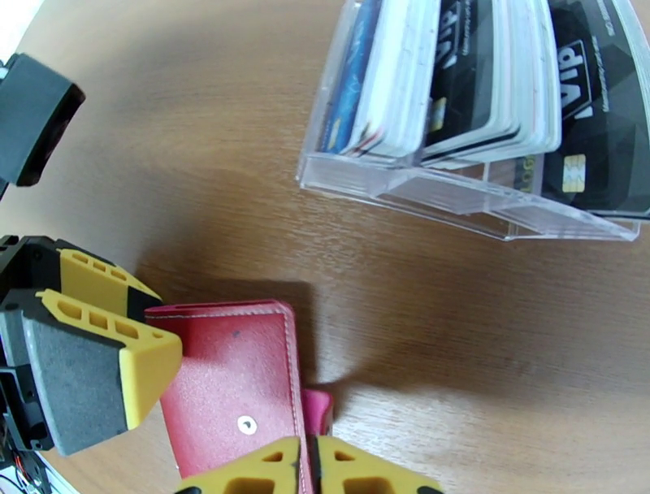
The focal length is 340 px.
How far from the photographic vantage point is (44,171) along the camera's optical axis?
205mm

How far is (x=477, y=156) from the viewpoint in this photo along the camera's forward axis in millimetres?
85

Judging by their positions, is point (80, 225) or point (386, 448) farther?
point (80, 225)

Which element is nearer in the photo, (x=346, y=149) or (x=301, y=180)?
(x=346, y=149)

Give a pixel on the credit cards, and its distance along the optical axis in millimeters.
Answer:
(455, 81), 79 millimeters

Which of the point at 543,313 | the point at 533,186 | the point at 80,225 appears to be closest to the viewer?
the point at 533,186

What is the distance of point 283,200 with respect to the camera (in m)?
0.151

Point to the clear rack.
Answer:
(455, 203)

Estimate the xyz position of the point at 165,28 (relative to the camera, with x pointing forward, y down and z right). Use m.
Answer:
(0.171, -0.166, -0.107)

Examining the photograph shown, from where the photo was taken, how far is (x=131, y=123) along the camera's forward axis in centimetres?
17.5

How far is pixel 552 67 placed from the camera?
0.063 metres

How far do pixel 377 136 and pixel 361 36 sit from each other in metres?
0.053

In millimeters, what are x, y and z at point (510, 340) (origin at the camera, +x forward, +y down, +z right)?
(128, 32, 82)

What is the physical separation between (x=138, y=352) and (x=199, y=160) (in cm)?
10.4

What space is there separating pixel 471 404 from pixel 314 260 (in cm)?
9.6

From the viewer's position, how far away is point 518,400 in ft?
0.414

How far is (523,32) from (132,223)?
0.667ft

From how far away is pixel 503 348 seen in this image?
0.128m

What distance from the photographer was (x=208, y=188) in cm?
16.0
